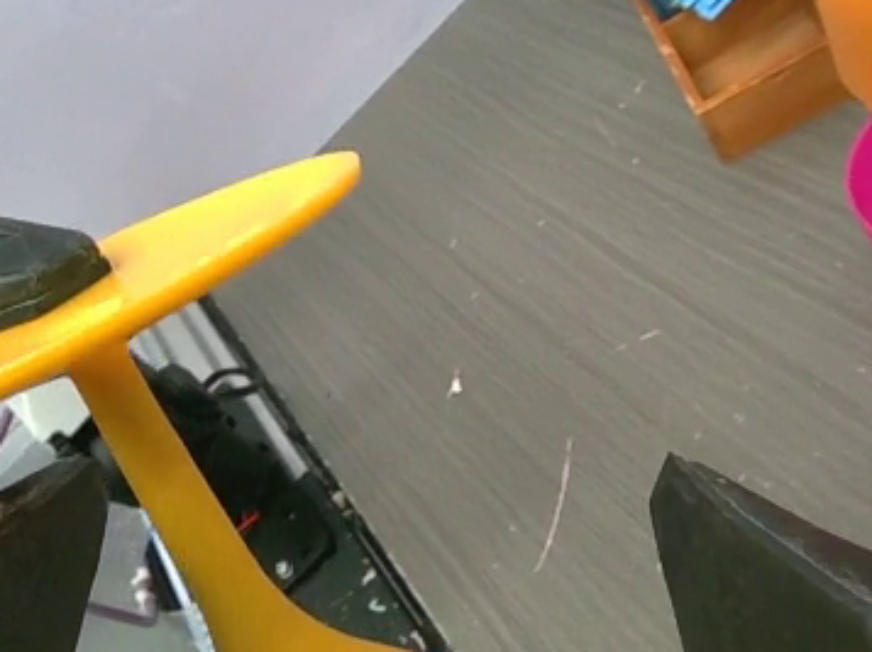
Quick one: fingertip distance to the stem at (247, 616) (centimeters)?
3.1 centimeters
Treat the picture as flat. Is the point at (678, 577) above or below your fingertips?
below
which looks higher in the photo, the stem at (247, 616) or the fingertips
the fingertips
